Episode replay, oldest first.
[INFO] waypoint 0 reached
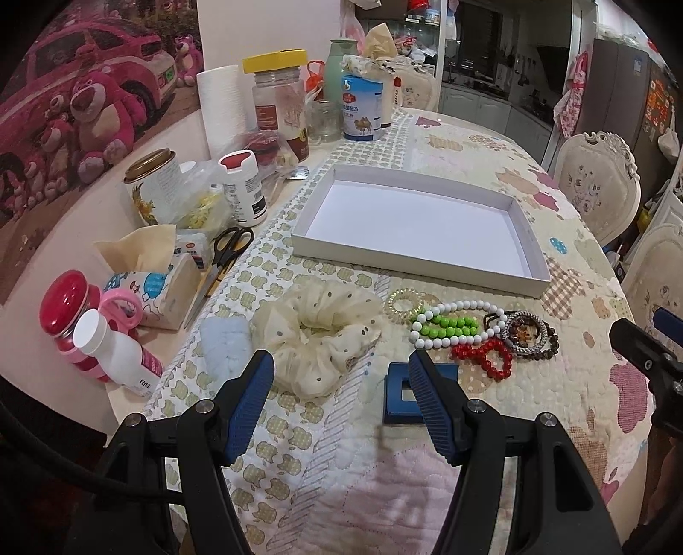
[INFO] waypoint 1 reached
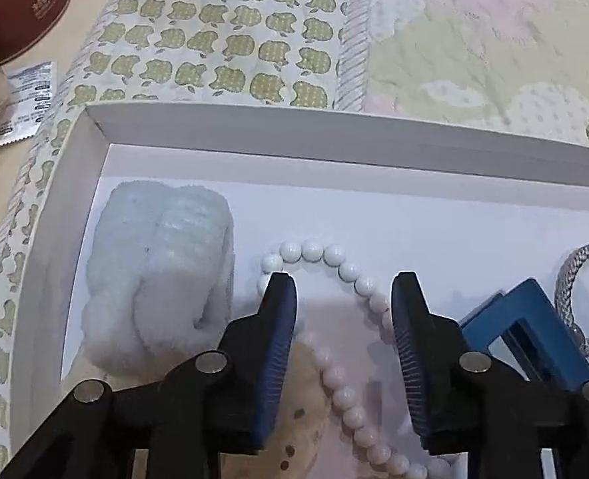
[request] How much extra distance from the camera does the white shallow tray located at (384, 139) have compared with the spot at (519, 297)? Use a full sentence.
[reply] Seen from the camera, the white shallow tray located at (384, 139) lies further off than the spot at (519, 297) by about 0.031m.
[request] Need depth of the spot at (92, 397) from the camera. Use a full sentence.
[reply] In this image, the depth of the spot at (92, 397) is roughly 0.074m.
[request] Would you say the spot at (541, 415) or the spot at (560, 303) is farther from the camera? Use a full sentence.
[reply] From the camera's viewpoint, the farther of the spot at (541, 415) and the spot at (560, 303) is the spot at (560, 303).
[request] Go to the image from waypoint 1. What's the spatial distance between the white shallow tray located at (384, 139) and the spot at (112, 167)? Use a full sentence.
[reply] Taking depth into account, the white shallow tray located at (384, 139) and the spot at (112, 167) are 0.136m apart.
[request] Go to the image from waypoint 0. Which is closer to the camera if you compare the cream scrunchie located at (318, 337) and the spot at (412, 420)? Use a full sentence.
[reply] Checking the cream scrunchie located at (318, 337) against the spot at (412, 420), the one with less depth is the spot at (412, 420).
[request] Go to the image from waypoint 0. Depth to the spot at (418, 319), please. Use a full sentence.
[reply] The photo places the spot at (418, 319) at a depth of 0.255m.
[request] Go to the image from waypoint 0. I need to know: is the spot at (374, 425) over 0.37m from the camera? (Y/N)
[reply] N.
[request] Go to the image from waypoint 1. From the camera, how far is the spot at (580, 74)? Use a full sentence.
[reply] From the lens, the spot at (580, 74) is about 0.220m away.
